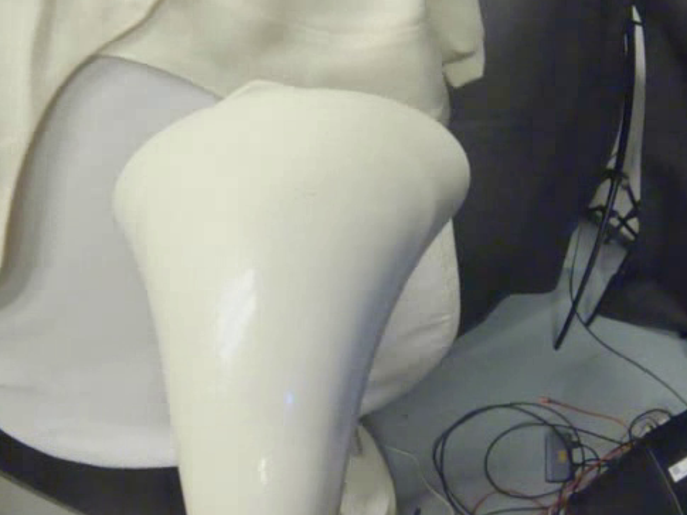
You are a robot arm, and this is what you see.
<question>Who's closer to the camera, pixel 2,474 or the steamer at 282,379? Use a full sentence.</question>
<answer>Between pixel 2,474 and the steamer at 282,379, the lens is nearest to the steamer at 282,379.</answer>
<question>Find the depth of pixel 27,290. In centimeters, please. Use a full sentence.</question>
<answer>Pixel 27,290 is at a depth of 20.6 cm.</answer>
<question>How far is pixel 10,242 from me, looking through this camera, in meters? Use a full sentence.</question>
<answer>Pixel 10,242 is at a depth of 0.190 m.</answer>
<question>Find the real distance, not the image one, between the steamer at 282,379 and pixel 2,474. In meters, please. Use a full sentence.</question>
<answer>Taking depth into account, the steamer at 282,379 and pixel 2,474 are 0.408 m apart.</answer>
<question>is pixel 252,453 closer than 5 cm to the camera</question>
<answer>no</answer>
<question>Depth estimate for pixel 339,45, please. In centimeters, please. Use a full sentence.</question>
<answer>From the viewpoint of this photo, pixel 339,45 is 19.9 cm away.</answer>
